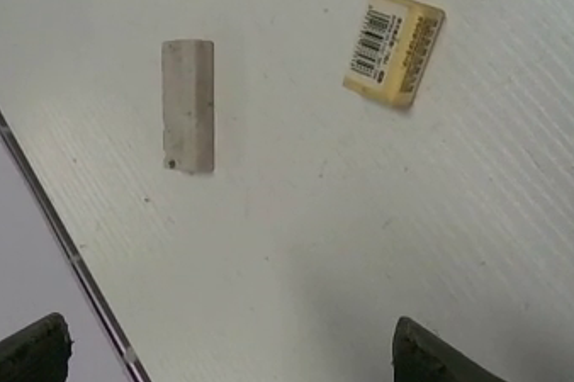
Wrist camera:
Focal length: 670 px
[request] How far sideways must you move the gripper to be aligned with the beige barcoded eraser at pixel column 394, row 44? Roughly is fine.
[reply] 5 cm right, more or less.
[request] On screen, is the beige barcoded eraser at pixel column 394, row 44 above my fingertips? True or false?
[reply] True.
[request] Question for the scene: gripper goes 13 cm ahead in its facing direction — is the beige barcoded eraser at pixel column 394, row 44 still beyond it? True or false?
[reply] False
